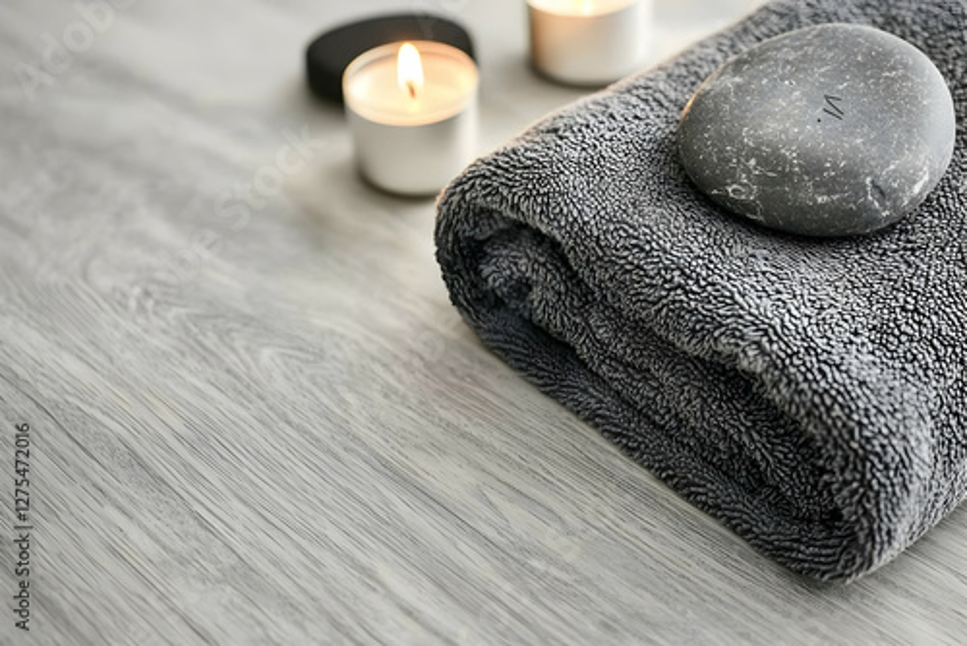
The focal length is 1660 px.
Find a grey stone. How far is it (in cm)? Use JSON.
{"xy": [820, 130], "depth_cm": 41.9}
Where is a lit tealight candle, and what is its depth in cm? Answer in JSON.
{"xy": [412, 115], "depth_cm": 49.9}
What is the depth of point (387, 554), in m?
0.41
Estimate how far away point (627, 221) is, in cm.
41.8
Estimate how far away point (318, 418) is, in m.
0.45
